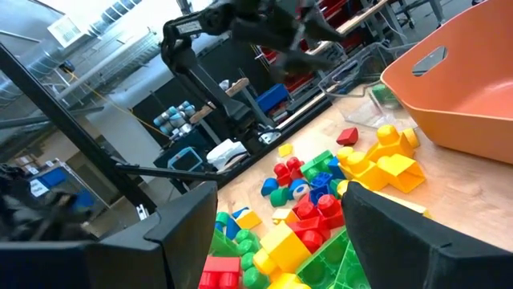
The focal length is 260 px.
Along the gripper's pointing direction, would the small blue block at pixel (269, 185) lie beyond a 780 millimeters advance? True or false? false
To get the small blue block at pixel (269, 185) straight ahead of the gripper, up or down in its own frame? down
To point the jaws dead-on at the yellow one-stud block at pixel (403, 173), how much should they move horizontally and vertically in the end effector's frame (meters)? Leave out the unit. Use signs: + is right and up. [0.170, -0.090]
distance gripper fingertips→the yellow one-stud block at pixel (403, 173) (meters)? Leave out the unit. 0.273
